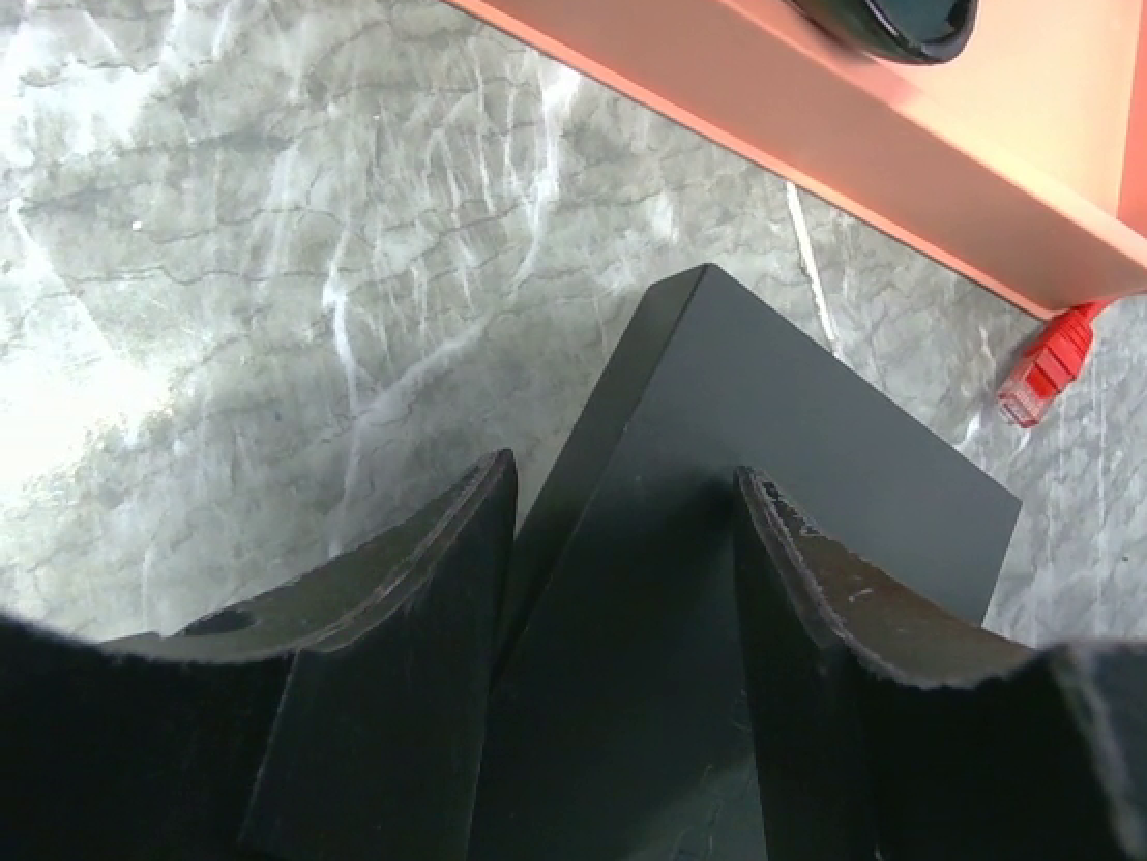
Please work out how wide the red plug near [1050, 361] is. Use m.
0.014 m
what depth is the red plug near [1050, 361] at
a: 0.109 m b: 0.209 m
b
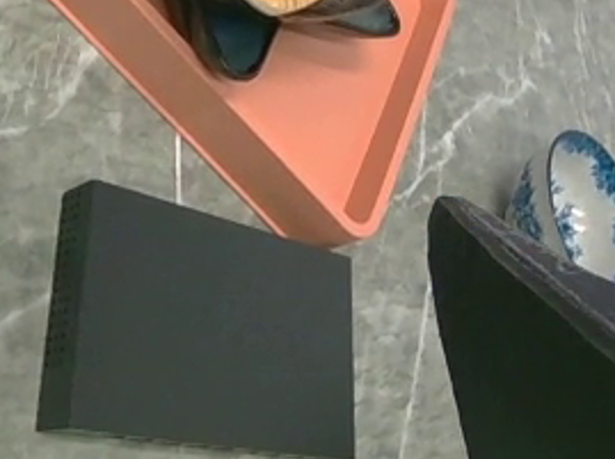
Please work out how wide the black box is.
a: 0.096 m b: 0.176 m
a
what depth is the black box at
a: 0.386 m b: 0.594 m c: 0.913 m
a
